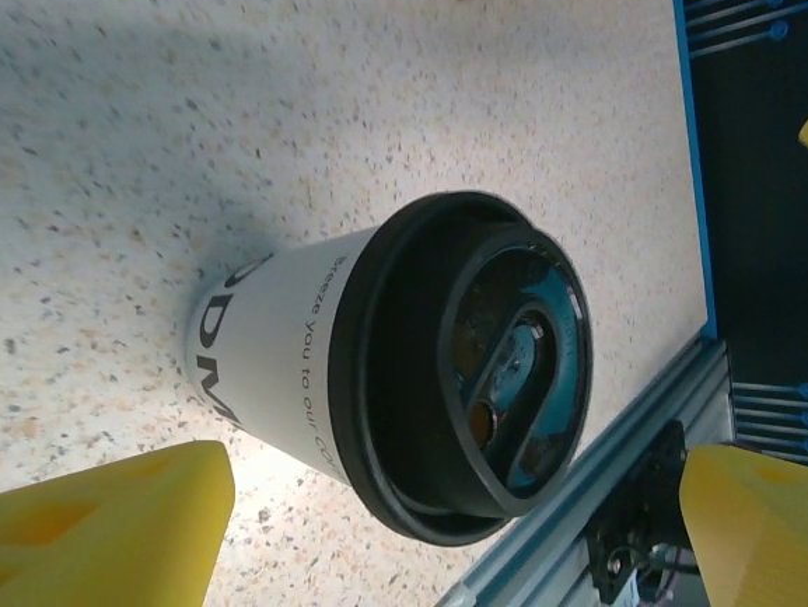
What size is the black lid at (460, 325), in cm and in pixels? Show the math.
Physical span ≈ 8.4 cm
Edge pixels: (460, 194), (460, 543)
Span in pixels = 543 - 194 = 349 px
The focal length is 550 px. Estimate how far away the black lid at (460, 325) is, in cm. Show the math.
Distance from the camera = focal length × physical span / span in pixels = 550 × 8.4 / 349 = 13.2 cm
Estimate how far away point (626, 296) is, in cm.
47.7
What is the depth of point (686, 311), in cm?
60.0
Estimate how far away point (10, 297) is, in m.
0.155
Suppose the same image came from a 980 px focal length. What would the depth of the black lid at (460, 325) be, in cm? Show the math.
Distance from the camera = focal length × physical span / span in pixels = 980 × 8.4 / 349 = 23.6 cm
